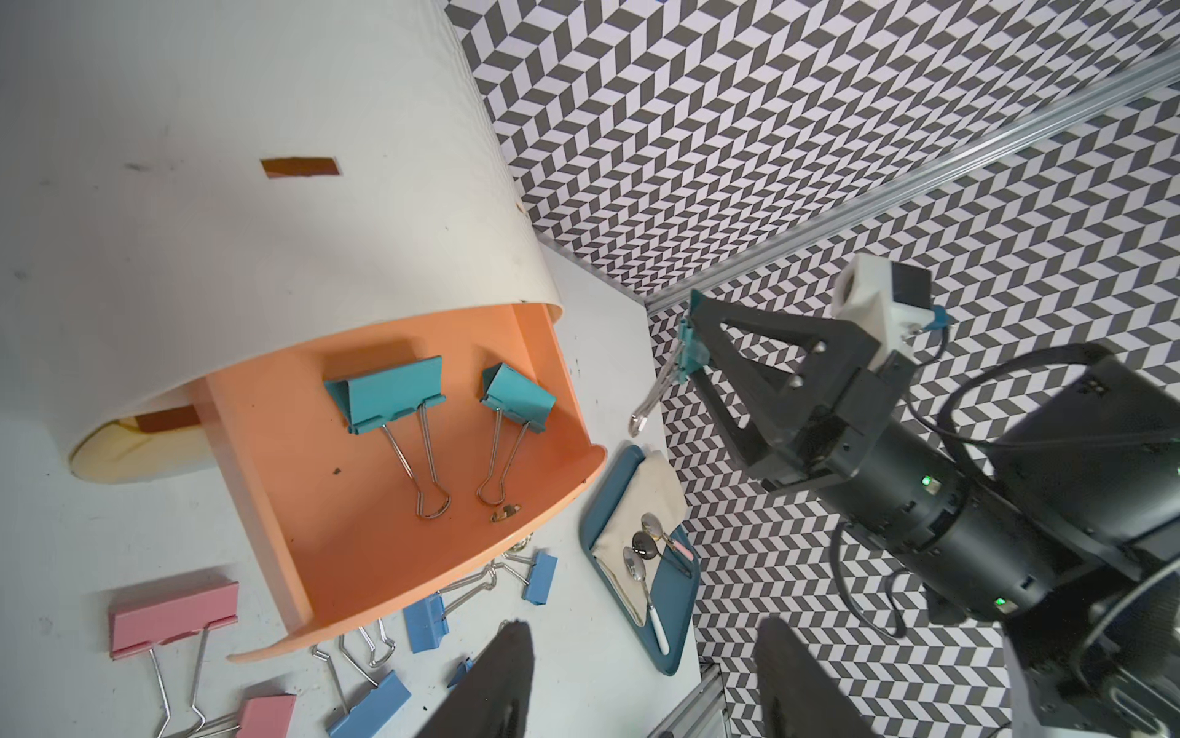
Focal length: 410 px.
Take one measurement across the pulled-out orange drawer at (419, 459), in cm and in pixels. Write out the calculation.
Actual size ≈ 19.4 cm
Edge pixels: (240, 514), (579, 411)
Size in pixels = √((579 - 240)² + (514 - 411)²) = 354 px
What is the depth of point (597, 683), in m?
0.548
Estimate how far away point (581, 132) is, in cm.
53.1
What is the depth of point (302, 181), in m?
0.149
